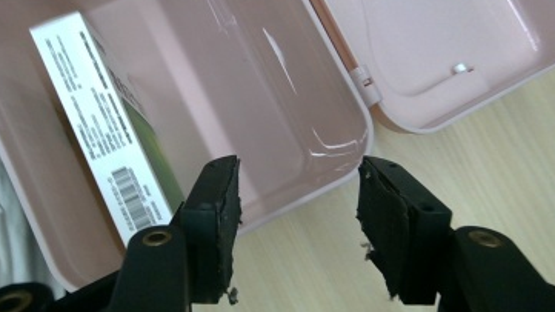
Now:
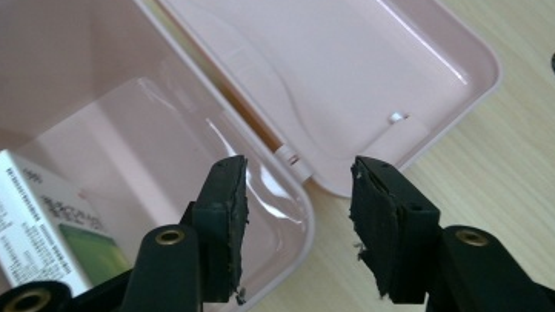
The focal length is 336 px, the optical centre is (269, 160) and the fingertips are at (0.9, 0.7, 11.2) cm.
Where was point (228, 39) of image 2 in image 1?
out of view
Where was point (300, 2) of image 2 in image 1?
out of view
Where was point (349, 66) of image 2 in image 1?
[427, 6]
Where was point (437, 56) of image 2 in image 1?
[516, 15]
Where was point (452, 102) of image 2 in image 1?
[518, 66]
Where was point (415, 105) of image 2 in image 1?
[481, 59]
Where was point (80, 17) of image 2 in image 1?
out of view
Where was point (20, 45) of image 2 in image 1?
out of view
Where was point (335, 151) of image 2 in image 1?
[399, 86]
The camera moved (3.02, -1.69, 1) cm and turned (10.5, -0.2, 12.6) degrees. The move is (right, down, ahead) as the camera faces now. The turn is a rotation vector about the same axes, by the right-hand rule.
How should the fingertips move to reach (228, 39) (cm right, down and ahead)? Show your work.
Same point in image 1: out of view, so can't triangulate
Depth by eye ≈ 20.3 cm
Right of the camera = (x − centre x) × depth ÷ focal length = (228 − 269) × 20.3 ÷ 336 = -2.5 cm
Down from the camera = (y − centre y) × depth ÷ focal length = (39 − 160) × 20.3 ÷ 336 = -7.3 cm
Offset = (right, down, depth) − fingertips = (-2.5, -7.3, 20.3) − (0.9, 0.7, 11.2) = (-3.4, -8.0, 9.1) cm
Is that point where the fingertips would close? no
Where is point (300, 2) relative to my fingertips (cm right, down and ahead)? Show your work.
Same point in image 1: out of view, so can't triangulate
Depth by eye ≈ 23.5 cm
Right of the camera ≈ 2.2 cm
Down from the camera ≈ -11.2 cm
Offset = (right, down, depth) − fingertips = (2.2, -11.2, 23.5) − (0.9, 0.7, 11.2) = (1.3, -11.9, 12.3) cm
Is that point where the fingertips would close? no
